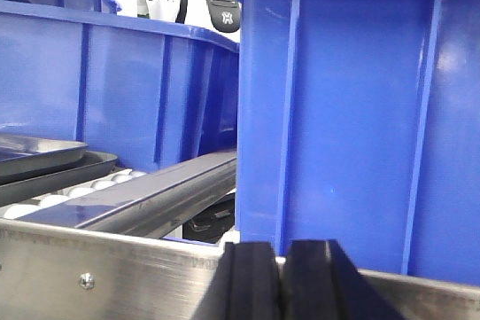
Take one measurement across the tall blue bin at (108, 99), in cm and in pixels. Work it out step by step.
Actual size ≈ 15.4 cm
Edges: (102, 150), (120, 17)
Size in pixels = √((120 − 102)² + (150 − 17)²) = 134 px
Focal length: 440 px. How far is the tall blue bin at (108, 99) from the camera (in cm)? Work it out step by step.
Distance = focal length × actual size / size in pixels = 440 × 15.4 / 134 = 50.6 cm
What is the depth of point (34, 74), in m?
0.518
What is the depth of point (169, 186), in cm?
36.0
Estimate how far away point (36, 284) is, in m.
0.236
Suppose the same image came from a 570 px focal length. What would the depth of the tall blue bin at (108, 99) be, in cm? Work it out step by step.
Distance = focal length × actual size / size in pixels = 570 × 15.4 / 134 = 65.5 cm
